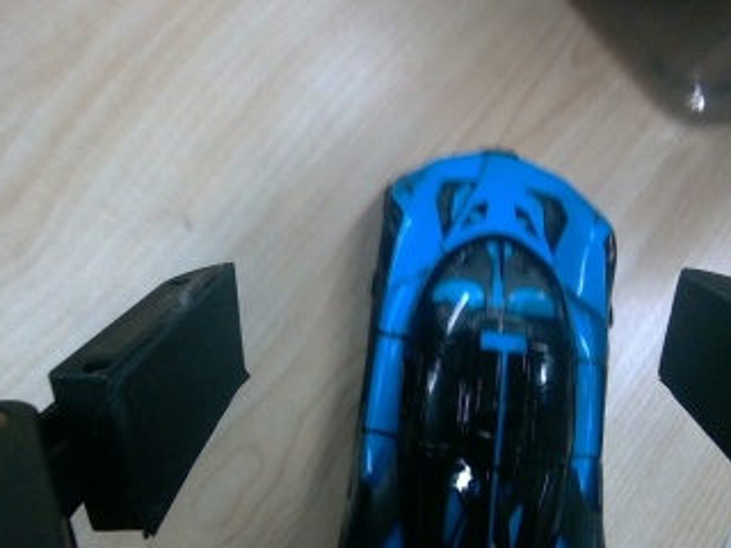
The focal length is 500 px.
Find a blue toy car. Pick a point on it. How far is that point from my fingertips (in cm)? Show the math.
Where the fingertips would meet: at (448, 307), depth: about 11.4 cm
Blue toy car: at (476, 473), depth: about 11.7 cm
Forward = object depth - fingertip depth = 11.7 - 11.4 = 0.3 cm
Right of the fingertips: about 0.7 cm
Down from the fingertips: about 4.0 cm
Total distance = sqrt(forward^2 + right^2 + down^2) = sqrt(0.3^2 + 0.7^2 + 4.0^2) = 4.1 cm
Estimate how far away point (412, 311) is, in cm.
13.2
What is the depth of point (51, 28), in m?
0.170
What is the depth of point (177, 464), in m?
0.077
